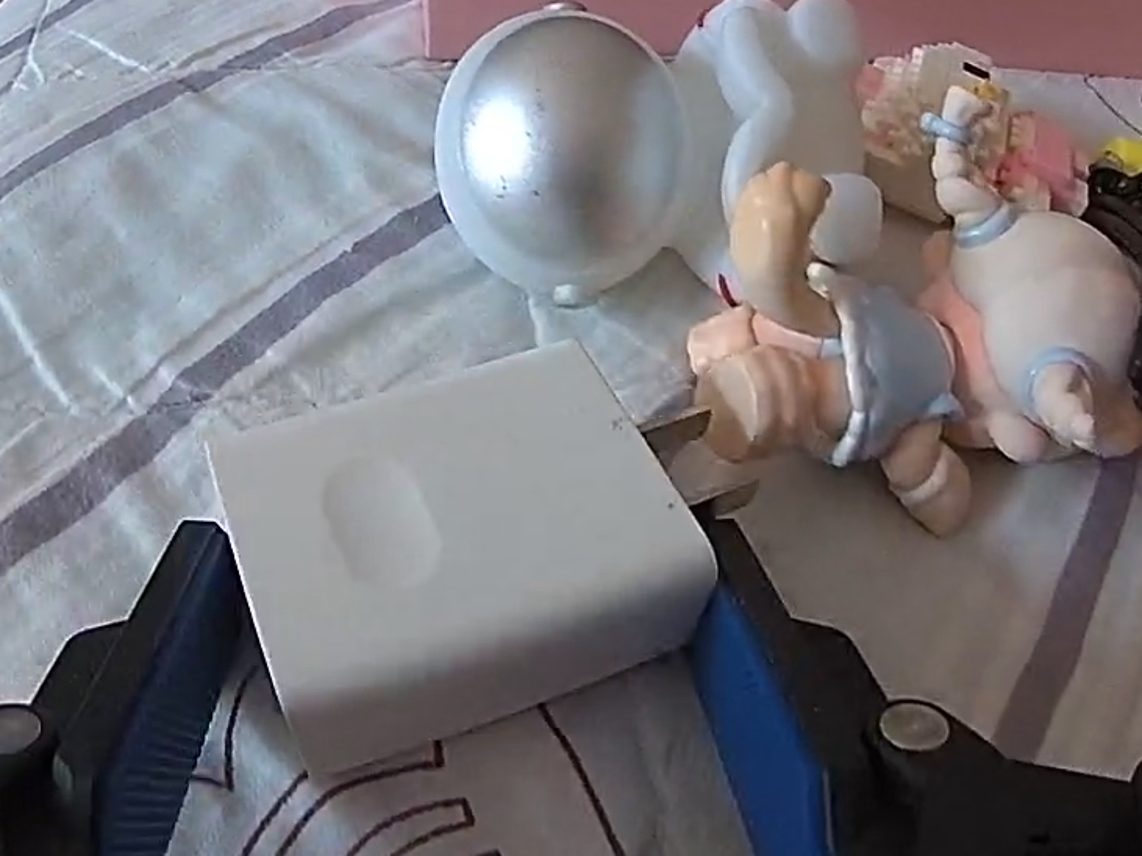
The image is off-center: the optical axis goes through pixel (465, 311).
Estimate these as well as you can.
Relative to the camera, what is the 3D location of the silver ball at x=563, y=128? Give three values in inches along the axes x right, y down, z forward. (0.7, -0.9, 5.4)
